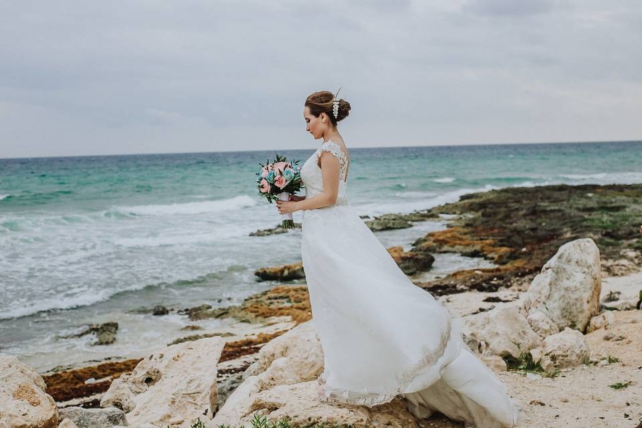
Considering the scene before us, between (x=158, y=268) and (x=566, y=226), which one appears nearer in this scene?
(x=158, y=268)

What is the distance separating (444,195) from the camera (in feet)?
127

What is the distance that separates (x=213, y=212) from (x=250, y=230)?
332 inches

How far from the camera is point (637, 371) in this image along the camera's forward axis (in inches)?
235

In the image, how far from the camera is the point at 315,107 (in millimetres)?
4613

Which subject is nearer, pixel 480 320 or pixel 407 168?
pixel 480 320

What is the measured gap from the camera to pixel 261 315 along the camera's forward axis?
12.2 meters

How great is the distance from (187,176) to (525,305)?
5058 centimetres

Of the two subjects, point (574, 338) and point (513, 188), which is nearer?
point (574, 338)

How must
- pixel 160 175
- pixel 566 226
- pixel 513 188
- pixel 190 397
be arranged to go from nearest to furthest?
pixel 190 397
pixel 566 226
pixel 513 188
pixel 160 175

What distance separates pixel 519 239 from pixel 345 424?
15710 millimetres

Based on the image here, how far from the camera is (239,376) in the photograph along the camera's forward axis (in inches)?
289

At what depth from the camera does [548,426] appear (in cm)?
471

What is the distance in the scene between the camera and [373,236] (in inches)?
185

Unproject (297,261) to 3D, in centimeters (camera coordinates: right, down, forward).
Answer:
(-72, 142, 1797)

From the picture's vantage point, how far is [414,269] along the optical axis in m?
15.8

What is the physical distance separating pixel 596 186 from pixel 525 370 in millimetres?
30551

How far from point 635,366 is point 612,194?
25994 millimetres

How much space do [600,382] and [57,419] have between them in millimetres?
4904

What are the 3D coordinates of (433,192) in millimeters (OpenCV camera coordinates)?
(7810, -1515, 41594)

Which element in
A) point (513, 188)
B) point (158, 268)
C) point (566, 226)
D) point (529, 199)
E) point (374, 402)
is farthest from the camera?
point (513, 188)

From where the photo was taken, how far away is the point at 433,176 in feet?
183

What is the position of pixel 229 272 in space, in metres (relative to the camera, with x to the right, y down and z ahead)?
(-2.53, 1.62, 16.52)
